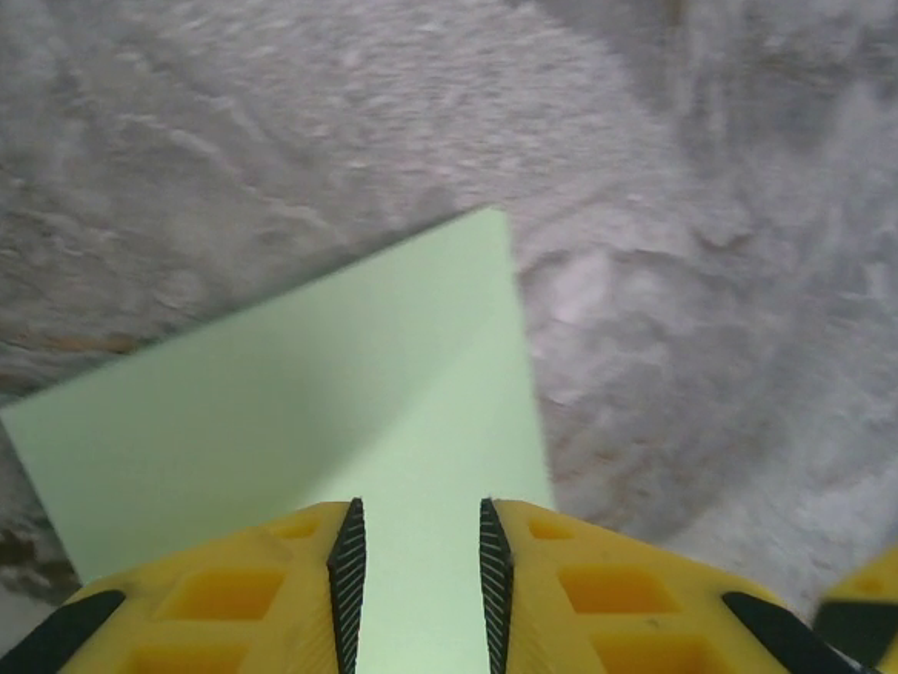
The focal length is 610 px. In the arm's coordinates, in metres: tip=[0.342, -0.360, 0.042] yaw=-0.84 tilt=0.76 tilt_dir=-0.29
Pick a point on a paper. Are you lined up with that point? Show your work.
Paper: pixel (299, 397)
Spot straight below the gripper: (342, 488)
Error right in the image ≈ -0.009 m
Error up in the image ≈ 0.019 m
Image right, in the arm's axes = (cos(yaw), sin(yaw)) = (cos(-0.84), sin(-0.84)) = (0.667, -0.745)
Image up, in the arm's axes = (-sin(yaw), cos(yaw)) = (0.745, 0.667)
Move = error right * image right + error up * image up = -0.009 * (0.667, -0.745) + 0.019 * (0.745, 0.667) = (0.008, 0.019) m
Goal = tip + move = (0.342, -0.360) + (0.008, 0.019) = (0.350, -0.341) m
Distance to move = sqrt(0.008^2 + 0.019^2) = 0.021 m
Lined up (within 0.02 m)? 0.021 >= 0.02, so no
